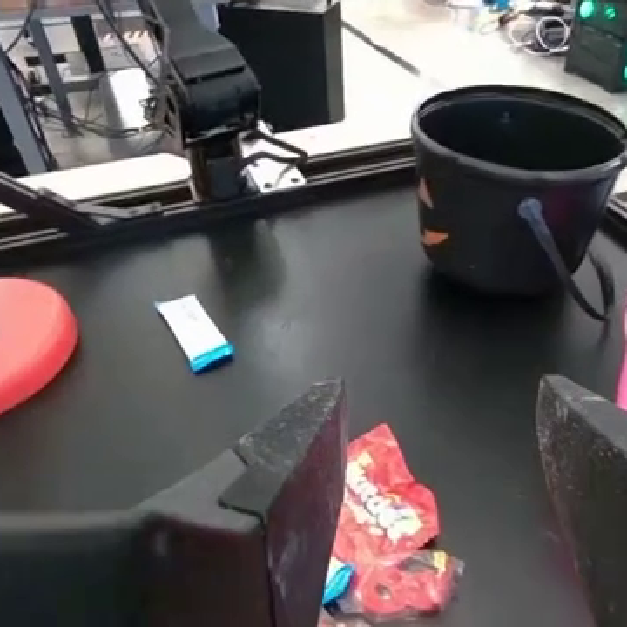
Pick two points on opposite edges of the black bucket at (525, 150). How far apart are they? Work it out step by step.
True size ≈ 14.4 cm
Edges: (419, 182), (605, 208)
Size in pixels = sqrt((605 - 419)^2 + (208 - 182)^2) = 188 px
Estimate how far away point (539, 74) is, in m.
3.29
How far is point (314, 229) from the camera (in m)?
0.58
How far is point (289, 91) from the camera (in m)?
2.32
